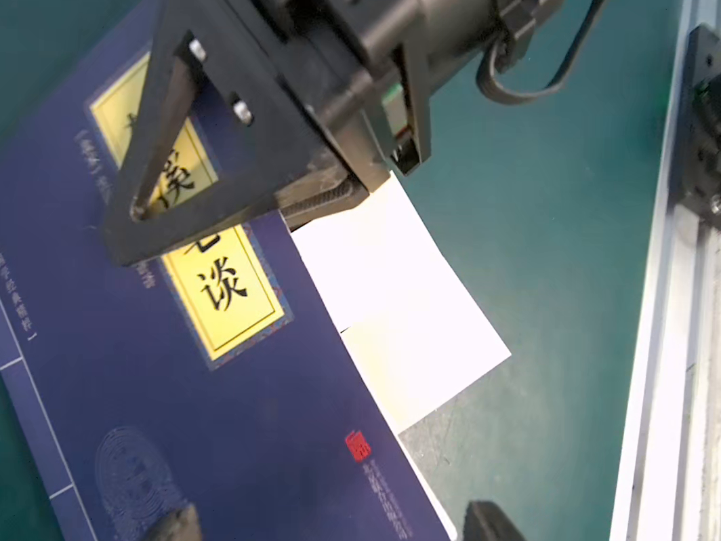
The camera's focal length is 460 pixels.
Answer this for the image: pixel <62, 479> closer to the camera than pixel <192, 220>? No
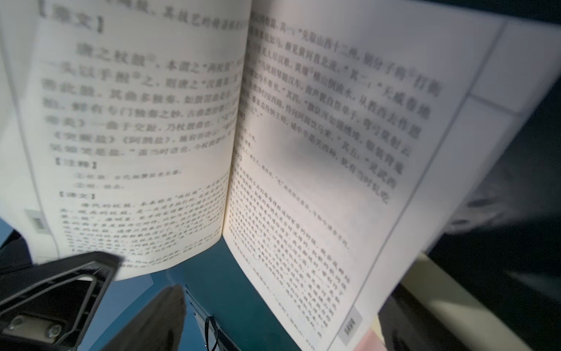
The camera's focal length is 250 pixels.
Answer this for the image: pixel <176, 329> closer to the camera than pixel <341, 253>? Yes
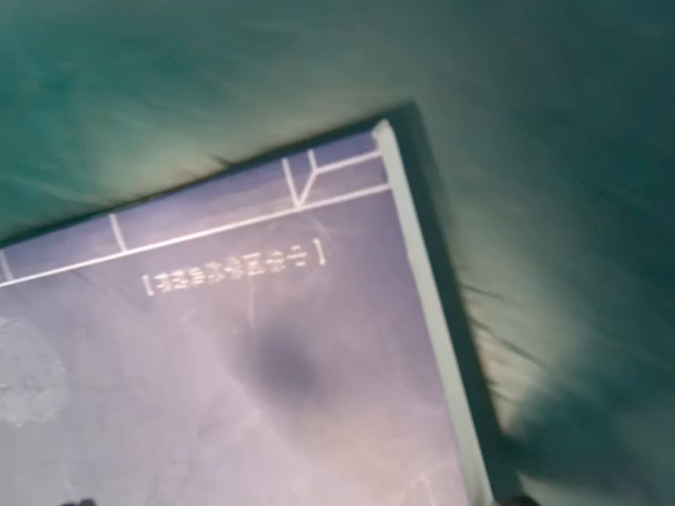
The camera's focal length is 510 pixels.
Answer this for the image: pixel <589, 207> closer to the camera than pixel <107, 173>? Yes
